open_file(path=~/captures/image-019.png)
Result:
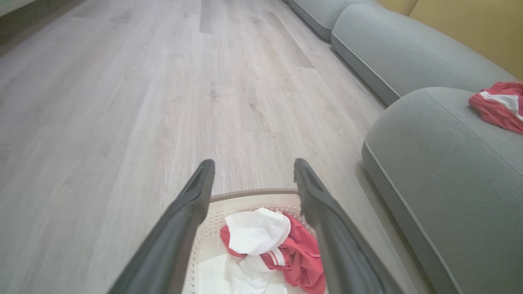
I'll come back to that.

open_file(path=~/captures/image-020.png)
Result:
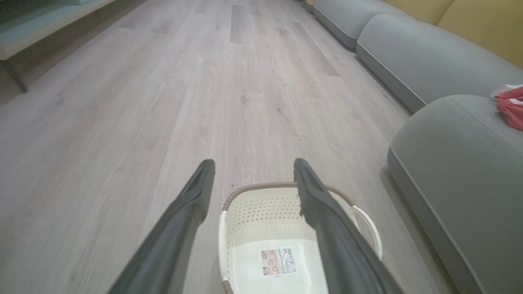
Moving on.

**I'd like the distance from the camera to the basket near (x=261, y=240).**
Looks like 50 centimeters.

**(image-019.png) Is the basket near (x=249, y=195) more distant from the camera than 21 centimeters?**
Yes

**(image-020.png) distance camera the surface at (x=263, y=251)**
I'd say 48 centimeters.

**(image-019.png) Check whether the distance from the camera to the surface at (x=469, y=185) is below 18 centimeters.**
No

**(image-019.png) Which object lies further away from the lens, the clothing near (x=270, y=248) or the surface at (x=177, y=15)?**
The surface at (x=177, y=15) lies farther out.

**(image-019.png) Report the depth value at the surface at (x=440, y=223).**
That's 43 centimeters.

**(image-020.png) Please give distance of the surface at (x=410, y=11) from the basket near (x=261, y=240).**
Somewhere around 238 centimeters.

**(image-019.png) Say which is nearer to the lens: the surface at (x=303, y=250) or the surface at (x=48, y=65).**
The surface at (x=303, y=250).

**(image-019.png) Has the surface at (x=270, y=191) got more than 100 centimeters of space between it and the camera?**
No

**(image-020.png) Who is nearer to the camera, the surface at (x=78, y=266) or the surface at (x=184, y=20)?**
Going with the surface at (x=78, y=266).

